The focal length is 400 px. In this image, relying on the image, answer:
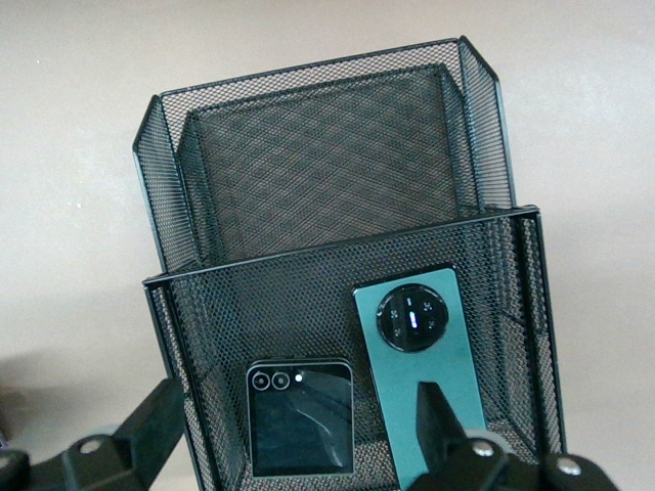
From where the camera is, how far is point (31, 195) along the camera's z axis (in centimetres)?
39.0

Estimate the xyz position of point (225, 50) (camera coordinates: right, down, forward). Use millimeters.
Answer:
(-99, -186, 372)

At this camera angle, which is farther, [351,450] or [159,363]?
[159,363]

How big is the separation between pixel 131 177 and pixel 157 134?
4.60 inches

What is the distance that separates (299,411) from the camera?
0.904 ft

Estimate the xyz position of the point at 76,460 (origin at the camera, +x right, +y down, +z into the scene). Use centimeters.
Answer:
(-6.5, 5.4, 10.0)

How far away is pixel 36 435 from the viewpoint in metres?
0.42

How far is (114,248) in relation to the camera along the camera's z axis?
1.299 ft

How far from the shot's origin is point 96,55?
37.3cm

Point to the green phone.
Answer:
(430, 375)

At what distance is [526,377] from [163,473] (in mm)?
384

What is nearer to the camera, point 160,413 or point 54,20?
point 160,413

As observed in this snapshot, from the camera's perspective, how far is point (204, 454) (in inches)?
10.81

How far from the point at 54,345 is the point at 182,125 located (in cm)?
26.9

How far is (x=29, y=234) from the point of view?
395mm

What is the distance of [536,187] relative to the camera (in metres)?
0.39

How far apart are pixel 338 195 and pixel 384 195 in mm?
45
